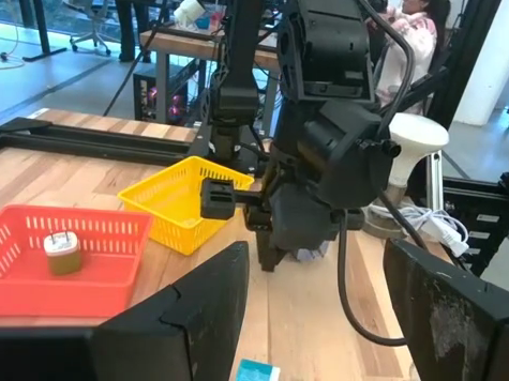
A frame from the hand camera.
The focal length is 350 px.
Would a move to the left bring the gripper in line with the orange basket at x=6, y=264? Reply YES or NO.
YES.
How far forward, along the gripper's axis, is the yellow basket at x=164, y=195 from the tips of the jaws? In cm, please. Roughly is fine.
Roughly 36cm.
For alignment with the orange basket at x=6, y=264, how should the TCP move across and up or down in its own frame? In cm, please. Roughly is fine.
Left by 31cm and down by 14cm.
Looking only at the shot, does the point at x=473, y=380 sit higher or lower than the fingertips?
Lower.
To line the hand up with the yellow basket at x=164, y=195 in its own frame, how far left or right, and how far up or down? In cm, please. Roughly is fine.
Left by 19cm and down by 12cm.
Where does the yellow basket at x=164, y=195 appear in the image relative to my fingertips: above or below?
Above.
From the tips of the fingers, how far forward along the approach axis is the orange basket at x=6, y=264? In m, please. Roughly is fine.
Roughly 0.21m.
